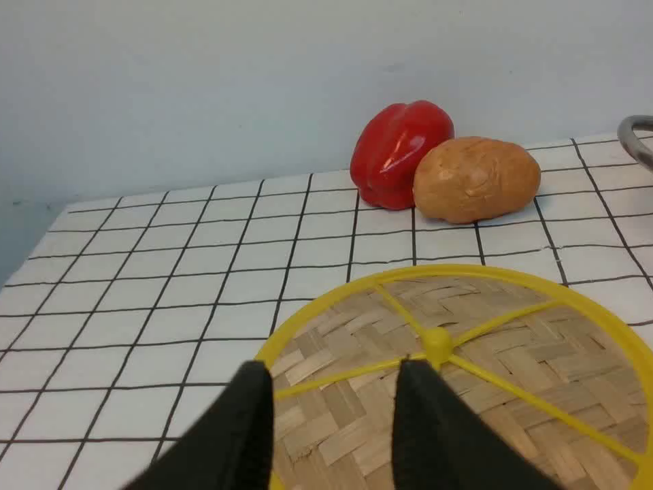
[request] need distance the spot at 128,192 to the spot at 325,231
1. 23.6 cm
2. 4.6 cm
3. 13.7 cm
4. 8.0 cm
[reply] 1. 23.6 cm
[request] Give me the depth of the spot at 353,400.
1. 64.2 cm
2. 30.2 cm
3. 44.0 cm
[reply] 2. 30.2 cm
[request] Does the camera see the spot at 158,268 from a shorter distance than the spot at 379,367?
1. No
2. Yes
[reply] 1. No
